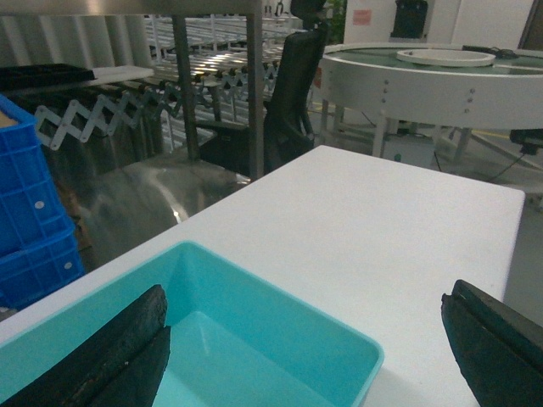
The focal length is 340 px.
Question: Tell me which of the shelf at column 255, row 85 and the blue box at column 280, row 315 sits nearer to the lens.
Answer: The blue box

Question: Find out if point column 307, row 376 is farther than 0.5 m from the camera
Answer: Nope

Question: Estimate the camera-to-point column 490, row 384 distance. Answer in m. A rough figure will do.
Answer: 0.08 m

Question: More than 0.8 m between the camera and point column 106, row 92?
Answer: Yep

